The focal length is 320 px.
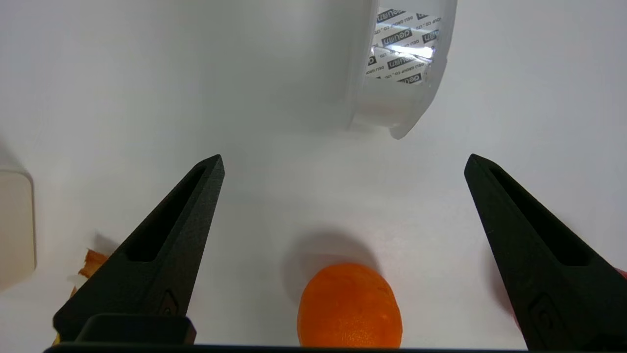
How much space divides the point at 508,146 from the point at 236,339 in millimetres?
273

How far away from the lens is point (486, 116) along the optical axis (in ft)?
0.807

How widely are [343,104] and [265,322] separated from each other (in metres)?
0.192

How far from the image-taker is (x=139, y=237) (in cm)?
7.9

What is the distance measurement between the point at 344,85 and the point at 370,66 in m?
0.096

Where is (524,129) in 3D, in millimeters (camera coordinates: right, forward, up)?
(163, 246, 39)

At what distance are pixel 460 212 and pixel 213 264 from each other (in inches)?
8.14

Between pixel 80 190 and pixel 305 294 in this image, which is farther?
pixel 80 190

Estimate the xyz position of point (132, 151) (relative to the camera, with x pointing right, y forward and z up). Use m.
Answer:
(-0.149, 0.257, 0.022)

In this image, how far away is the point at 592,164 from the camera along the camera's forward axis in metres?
0.248

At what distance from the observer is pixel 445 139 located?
0.249m

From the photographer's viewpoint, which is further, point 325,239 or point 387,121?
point 325,239

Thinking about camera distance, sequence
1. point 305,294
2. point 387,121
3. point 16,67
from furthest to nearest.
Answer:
point 16,67 → point 305,294 → point 387,121

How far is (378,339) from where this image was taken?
0.637 ft

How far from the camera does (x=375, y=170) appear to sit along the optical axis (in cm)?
25.3

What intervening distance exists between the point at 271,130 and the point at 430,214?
0.144 meters

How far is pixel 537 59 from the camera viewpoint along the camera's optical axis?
0.788 ft

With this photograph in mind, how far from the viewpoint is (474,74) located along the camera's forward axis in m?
0.243

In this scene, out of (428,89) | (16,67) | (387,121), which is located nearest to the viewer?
(428,89)

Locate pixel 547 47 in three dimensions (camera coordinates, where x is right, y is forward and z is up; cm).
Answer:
(17.6, 23.9, 10.0)

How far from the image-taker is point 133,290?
6.4 cm

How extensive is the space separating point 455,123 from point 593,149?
4.37 inches
